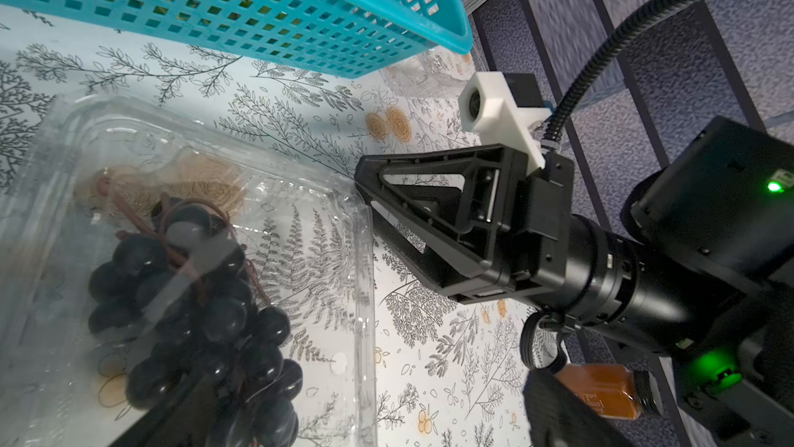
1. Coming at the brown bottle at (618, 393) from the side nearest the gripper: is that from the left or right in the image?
left
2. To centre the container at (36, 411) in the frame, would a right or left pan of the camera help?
left
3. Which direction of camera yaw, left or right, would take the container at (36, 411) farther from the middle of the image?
right
